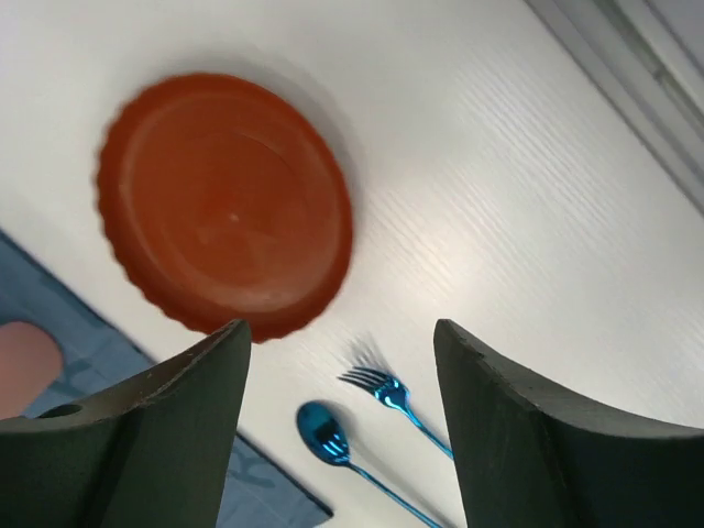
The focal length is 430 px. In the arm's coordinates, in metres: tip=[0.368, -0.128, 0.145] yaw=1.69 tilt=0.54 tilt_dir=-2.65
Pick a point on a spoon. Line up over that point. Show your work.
Spoon: pixel (321, 431)
Spot straight below the gripper: (390, 224)
Offset right in the image ≈ -0.046 m
Offset up in the image ≈ -0.171 m
Image right, in the arm's axes = (cos(yaw), sin(yaw)) = (cos(1.69), sin(1.69)) = (-0.119, 0.993)
Image up, in the arm's axes = (-sin(yaw), cos(yaw)) = (-0.993, -0.119)
Move = offset right × image right + offset up × image up = -0.046 × (-0.119, 0.993) + (-0.171) × (-0.993, -0.119) = (0.175, -0.025) m
New position = tip + move = (0.368, -0.128) + (0.175, -0.025) = (0.543, -0.153) m
Length of the move = √(0.175² + (-0.025)²) = 0.177 m
Lined up to begin with (within 0.02 m)? 0.177 ≥ 0.02, so no
